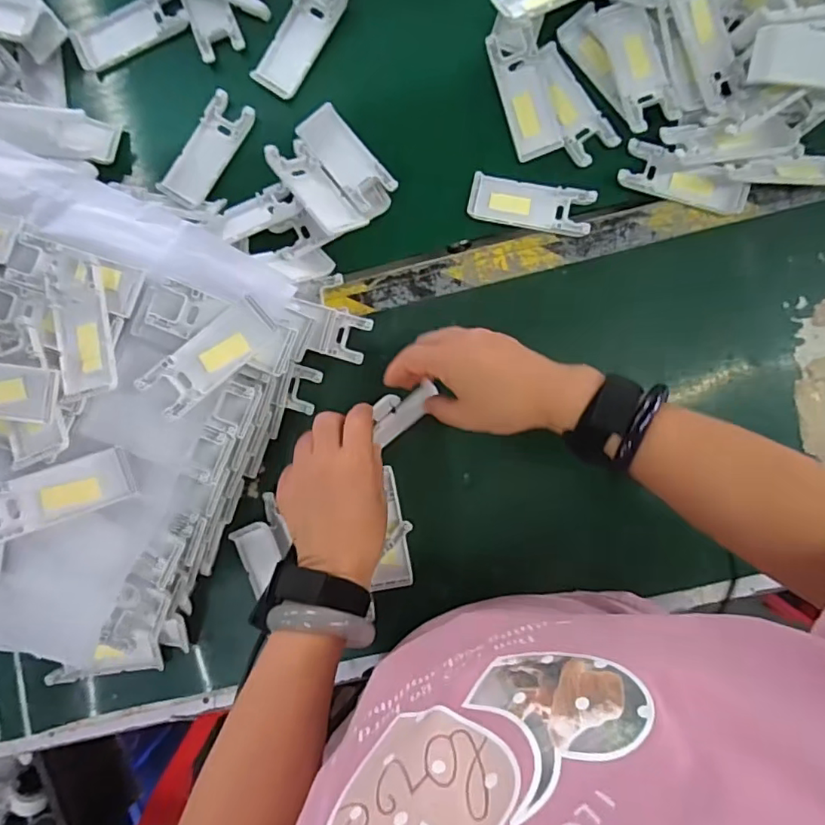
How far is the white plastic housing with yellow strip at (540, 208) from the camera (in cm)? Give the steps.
Endpoints: (467, 204), (590, 225)
Physical size ≈ 10.8 cm
Apparent size = sqrt((590 - 467)^2 + (225 - 204)^2) = 125 px
Focal length ≈ 560 px
Depth = focal length * physical size / apparent size = 560 * 10.8 / 125 = 48.4 cm
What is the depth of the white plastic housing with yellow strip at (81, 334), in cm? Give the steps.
Endpoints: (66, 253), (90, 394)
Physical size ≈ 10.4 cm
Apparent size = sqrt((90 - 66)^2 + (394 - 253)^2) = 143 px
Depth = focal length * physical size / apparent size = 560 * 10.4 / 143 = 40.7 cm
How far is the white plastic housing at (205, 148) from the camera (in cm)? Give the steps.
Endpoints: (246, 106), (183, 205)
Physical size ≈ 10.5 cm
Apparent size = sqrt((246 - 183)^2 + (205 - 106)^2) = 117 px
Depth = focal length * physical size / apparent size = 560 * 10.5 / 117 = 50.3 cm
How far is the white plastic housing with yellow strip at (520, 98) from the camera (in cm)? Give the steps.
Endpoints: (491, 34), (528, 162)
Physical size ≈ 11.5 cm
Apparent size = sqrt((528 - 491)^2 + (162 - 34)^2) = 133 px
Depth = focal length * physical size / apparent size = 560 * 11.5 / 133 = 48.4 cm
